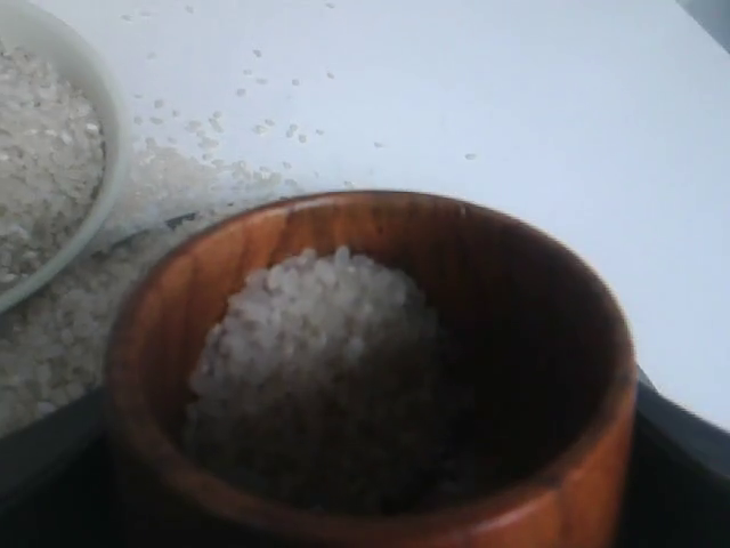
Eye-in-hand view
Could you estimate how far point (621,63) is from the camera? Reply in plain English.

The distance between the lens and point (621,63) is 0.341 meters.

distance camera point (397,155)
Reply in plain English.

The camera is separated from point (397,155) by 0.265 meters.

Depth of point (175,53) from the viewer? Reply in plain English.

The range from the camera to point (175,53) is 0.261 meters.

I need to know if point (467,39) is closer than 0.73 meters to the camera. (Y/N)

Y

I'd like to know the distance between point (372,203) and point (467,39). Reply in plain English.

As the crow flies, point (372,203) to point (467,39) is 0.236 meters.

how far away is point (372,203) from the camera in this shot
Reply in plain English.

Point (372,203) is at a depth of 0.114 meters.

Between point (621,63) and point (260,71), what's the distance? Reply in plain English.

Taking depth into account, point (621,63) and point (260,71) are 0.218 meters apart.

